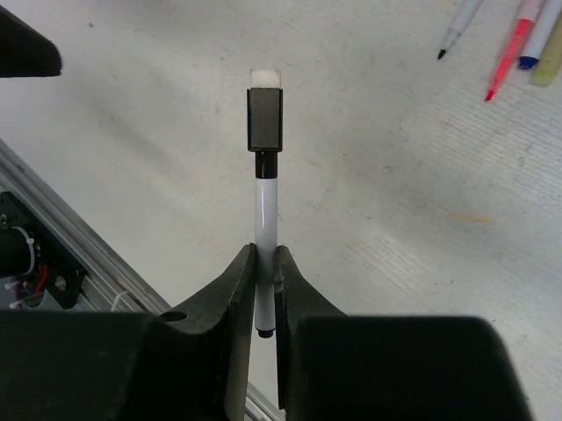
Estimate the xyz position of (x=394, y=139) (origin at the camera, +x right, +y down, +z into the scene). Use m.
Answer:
(0.080, -0.054, 0.241)

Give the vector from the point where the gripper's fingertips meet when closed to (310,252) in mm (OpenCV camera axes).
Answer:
(30, 13, 132)

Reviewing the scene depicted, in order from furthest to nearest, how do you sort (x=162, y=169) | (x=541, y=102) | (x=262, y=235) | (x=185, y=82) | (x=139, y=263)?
(x=139, y=263) → (x=162, y=169) → (x=185, y=82) → (x=541, y=102) → (x=262, y=235)

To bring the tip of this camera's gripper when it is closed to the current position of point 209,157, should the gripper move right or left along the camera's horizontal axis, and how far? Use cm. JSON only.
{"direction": "left", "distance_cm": 6.0}

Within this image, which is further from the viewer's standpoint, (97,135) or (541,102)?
(97,135)

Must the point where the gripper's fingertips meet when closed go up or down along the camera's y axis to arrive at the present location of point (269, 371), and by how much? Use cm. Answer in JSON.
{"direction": "down", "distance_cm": 12.7}

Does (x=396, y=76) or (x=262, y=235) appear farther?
(x=396, y=76)

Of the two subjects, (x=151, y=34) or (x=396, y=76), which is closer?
(x=396, y=76)

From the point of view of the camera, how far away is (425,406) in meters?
0.030

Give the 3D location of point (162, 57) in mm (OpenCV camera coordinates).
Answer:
(-116, -154, 331)

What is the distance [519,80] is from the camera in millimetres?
204

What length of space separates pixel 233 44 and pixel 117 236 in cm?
24.6

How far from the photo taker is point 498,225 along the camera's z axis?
0.218 m

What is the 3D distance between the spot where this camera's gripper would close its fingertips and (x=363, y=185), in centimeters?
13.1

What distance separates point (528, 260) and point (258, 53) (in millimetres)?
247

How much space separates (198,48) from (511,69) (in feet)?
0.808

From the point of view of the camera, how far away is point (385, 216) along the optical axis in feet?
0.819

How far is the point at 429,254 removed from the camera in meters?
0.239

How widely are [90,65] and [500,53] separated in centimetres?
39.4

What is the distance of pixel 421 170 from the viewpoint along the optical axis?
235 mm

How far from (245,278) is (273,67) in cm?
22.0

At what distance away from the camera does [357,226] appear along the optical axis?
0.260 m

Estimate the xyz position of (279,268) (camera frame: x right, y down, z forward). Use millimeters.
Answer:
(-1, 18, 117)

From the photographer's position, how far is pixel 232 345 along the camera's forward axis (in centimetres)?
8.0

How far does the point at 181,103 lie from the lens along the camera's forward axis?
1.072 ft

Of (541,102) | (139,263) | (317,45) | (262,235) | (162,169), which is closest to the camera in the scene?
(262,235)

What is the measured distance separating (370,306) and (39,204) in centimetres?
46.0
